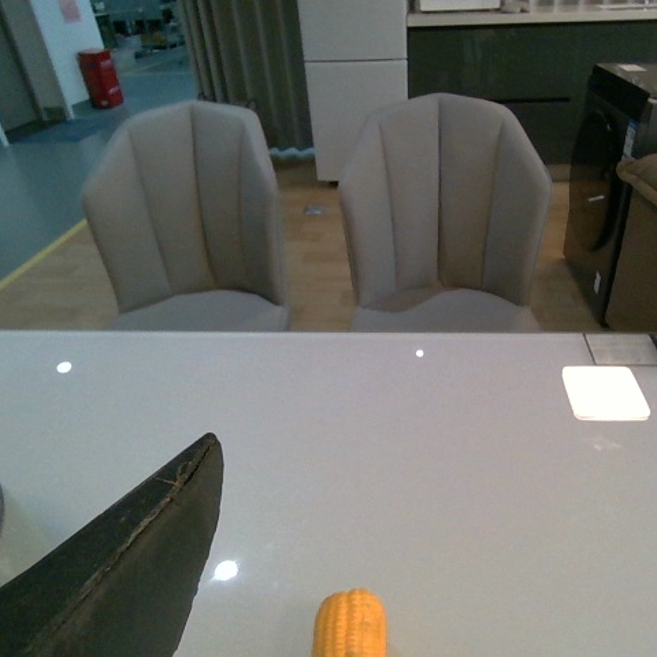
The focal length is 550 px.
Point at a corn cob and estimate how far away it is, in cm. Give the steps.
Position in the image: (349, 623)
Edge pixels: (315, 622), (388, 622)
Size in pixels = 388 - 315 = 73 px
Physical size ≈ 5.1 cm
Distance from the camera = focal length × physical size / size in pixels = 550 × 5.1 / 73 = 38.4 cm
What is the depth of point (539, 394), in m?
0.671
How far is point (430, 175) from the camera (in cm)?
120.7
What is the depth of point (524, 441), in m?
0.604
